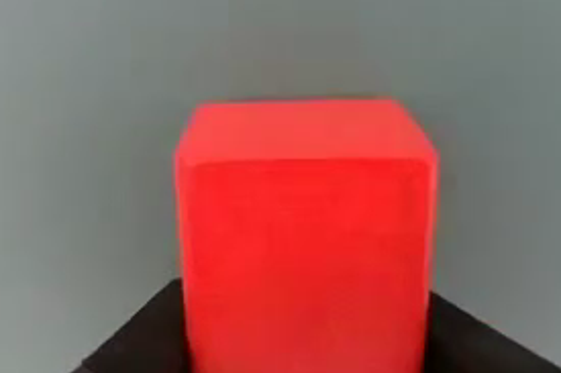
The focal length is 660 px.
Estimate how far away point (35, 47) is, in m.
0.094
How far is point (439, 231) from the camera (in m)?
0.102
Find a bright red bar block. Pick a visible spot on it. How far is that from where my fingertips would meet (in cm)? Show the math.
Where the fingertips would meet: pixel (295, 319), depth ~ 11.0 cm
Bright red bar block: pixel (302, 174), depth ~ 6.9 cm
Ahead = object depth - fingertip depth = 6.9 - 11.0 = -4.1 cm
Right of the fingertips ~ -0.3 cm
Down from the fingertips ~ -2.2 cm
Straight-line distance = sqrt(ahead**2 + right**2 + down**2) = sqrt((-4.1)**2 + (-0.3)**2 + (-2.2)**2) = 4.7 cm
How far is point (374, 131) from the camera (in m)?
0.078
